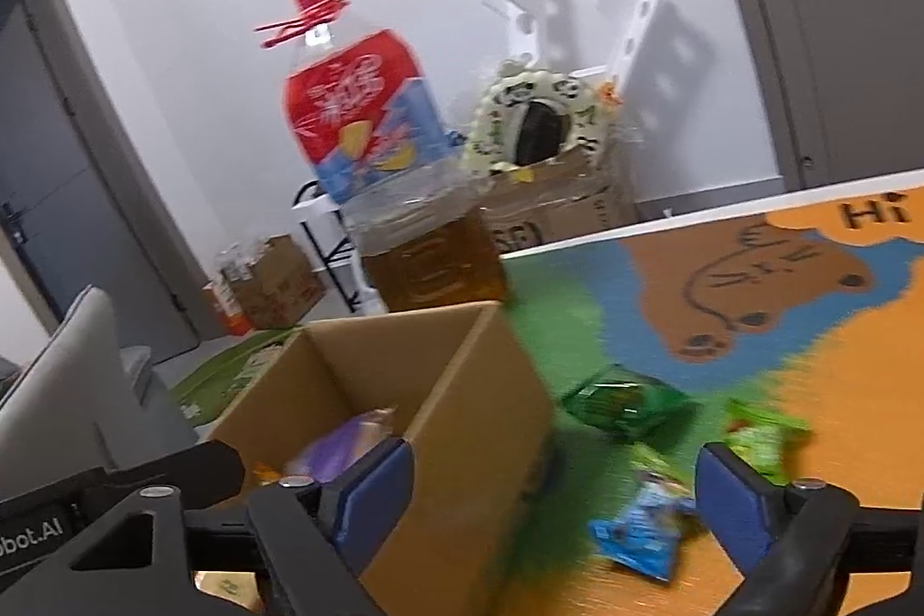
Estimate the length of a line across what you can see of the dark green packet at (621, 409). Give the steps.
True span ≈ 3.4 cm
Endpoints: (613, 433), (635, 372)
Span in the image = √((635 − 613)² + (433 − 372)²) = 65 px
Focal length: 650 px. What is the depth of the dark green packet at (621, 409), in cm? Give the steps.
Depth = focal length × true span / span in the image = 650 × 3.4 / 65 = 34.0 cm
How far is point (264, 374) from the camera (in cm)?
35.4
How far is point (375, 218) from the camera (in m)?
0.464
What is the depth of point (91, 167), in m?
2.230
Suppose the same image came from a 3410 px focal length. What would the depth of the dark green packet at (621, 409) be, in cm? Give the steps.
Depth = focal length × true span / span in the image = 3410 × 3.4 / 65 = 178.4 cm
